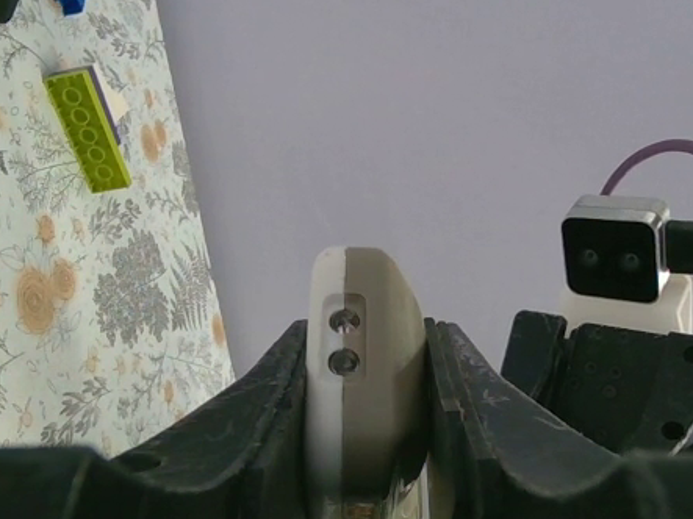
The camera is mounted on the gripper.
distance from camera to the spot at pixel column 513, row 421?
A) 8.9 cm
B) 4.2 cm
A
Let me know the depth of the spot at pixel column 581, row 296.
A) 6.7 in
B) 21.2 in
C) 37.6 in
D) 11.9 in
D
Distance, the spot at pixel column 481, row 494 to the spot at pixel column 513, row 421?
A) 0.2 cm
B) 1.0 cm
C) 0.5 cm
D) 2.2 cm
D
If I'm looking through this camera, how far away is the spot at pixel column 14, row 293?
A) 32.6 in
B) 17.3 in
B
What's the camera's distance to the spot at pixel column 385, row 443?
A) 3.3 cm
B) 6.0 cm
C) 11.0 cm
C
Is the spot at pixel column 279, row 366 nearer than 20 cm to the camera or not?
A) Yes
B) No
A
